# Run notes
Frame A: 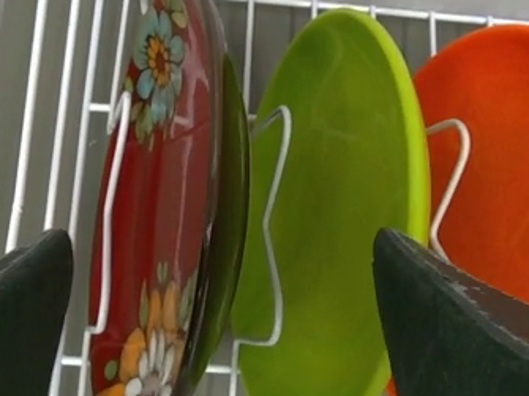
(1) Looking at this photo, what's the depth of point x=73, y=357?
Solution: 26.6cm.
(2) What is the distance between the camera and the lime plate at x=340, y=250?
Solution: 18.6cm.
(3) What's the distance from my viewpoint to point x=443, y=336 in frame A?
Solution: 10.4cm.
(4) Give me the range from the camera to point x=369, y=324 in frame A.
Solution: 16.8cm.
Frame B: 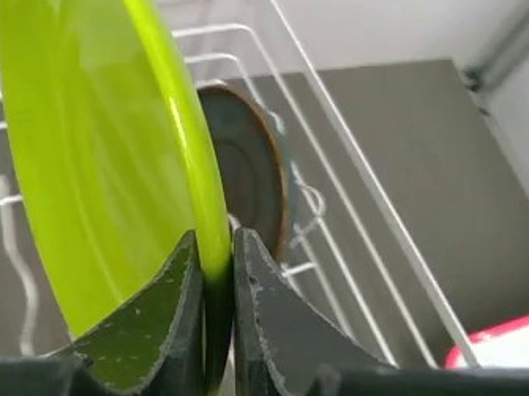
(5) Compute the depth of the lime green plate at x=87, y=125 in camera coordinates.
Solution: 20.5cm.
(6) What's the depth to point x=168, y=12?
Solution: 43.9cm.
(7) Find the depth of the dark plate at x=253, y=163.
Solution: 37.8cm.
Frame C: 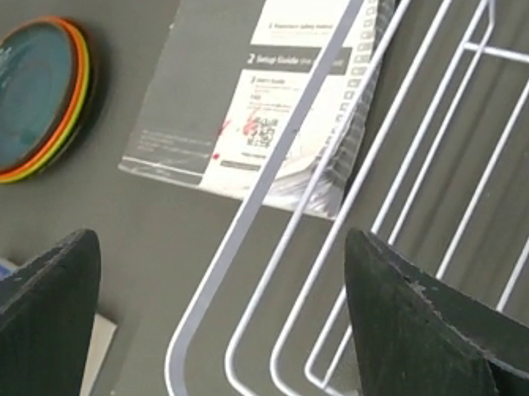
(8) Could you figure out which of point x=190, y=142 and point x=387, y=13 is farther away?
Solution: Point x=190, y=142.
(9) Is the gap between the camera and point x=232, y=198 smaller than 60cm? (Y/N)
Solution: Y.
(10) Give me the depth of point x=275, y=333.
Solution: 36.4cm.
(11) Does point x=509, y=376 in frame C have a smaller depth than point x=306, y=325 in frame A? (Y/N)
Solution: Y.
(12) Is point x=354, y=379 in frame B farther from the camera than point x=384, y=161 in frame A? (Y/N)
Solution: N.
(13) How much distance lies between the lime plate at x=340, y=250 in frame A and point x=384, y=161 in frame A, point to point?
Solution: 3.4cm.
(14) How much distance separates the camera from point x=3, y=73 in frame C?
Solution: 54.5cm.
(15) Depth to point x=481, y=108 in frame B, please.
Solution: 66.7cm.
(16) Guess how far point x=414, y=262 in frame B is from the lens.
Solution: 47.1cm.
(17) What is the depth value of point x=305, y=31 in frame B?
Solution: 51.4cm.
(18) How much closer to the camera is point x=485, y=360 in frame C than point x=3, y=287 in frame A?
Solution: 2.6cm.
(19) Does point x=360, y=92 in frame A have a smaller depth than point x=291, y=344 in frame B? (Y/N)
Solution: N.
